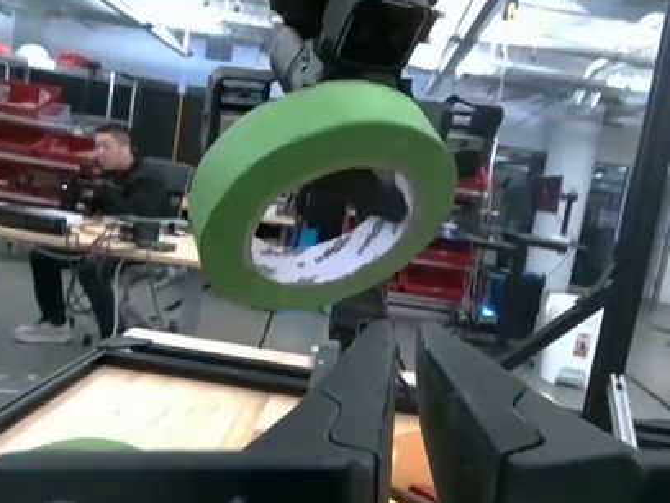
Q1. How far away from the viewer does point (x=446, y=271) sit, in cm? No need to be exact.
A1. In this image, the depth of point (x=446, y=271) is roughly 437 centimetres.

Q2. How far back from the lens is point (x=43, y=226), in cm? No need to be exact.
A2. Point (x=43, y=226) sits 215 centimetres from the camera.

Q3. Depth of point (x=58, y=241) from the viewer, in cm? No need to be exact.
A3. Point (x=58, y=241) has a depth from the camera of 209 centimetres.

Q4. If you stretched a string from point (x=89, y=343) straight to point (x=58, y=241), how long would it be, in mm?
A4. Measured in 3D, the distance from point (x=89, y=343) to point (x=58, y=241) is 1208 millimetres.

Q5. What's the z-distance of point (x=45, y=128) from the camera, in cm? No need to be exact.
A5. The distance from the camera to point (x=45, y=128) is 462 centimetres.

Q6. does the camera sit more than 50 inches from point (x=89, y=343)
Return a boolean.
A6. True

